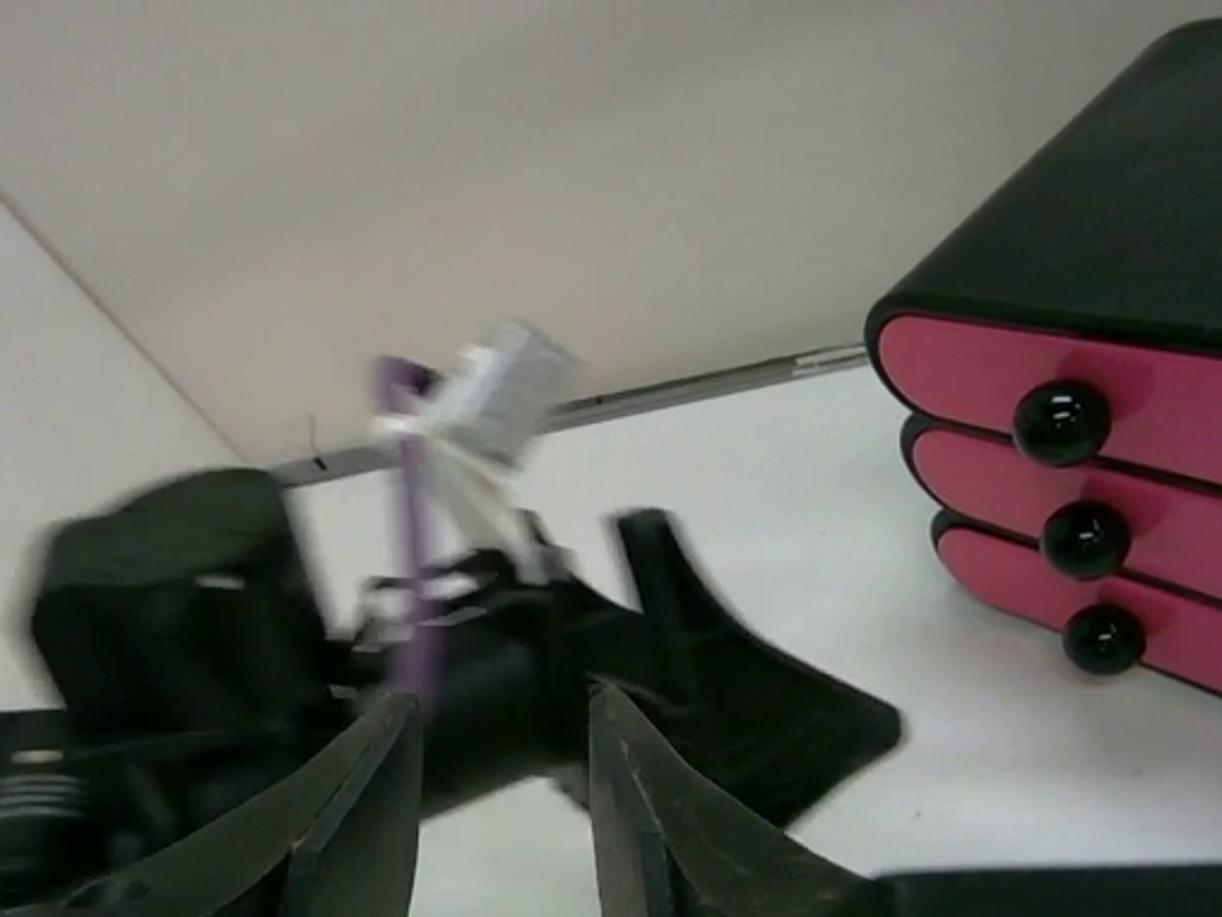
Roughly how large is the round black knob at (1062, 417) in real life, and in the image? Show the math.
Physical size ≈ 2.8 cm
Edge pixels: (1062, 381), (1062, 465)
Size in pixels = 465 - 381 = 84 px
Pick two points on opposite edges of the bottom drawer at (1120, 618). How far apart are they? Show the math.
Physical size ≈ 4.0 cm
Edge pixels: (1102, 673), (1133, 579)
Size in pixels = √((1133 - 1102)² + (673 - 579)²) = 99 px
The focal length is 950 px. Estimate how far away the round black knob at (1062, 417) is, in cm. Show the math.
Depth = focal length × physical size / size in pixels = 950 × 2.8 / 84 = 31.7 cm
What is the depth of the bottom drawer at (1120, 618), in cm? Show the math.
Depth = focal length × physical size / size in pixels = 950 × 4.0 / 99 = 38.4 cm
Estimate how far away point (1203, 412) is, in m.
0.285
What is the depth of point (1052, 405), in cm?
31.4
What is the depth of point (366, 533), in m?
0.850
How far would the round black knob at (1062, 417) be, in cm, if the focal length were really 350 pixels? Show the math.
Depth = focal length × physical size / size in pixels = 350 × 2.8 / 84 = 11.7 cm
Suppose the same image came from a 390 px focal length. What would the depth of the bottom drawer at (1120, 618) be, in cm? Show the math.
Depth = focal length × physical size / size in pixels = 390 × 4.0 / 99 = 15.8 cm
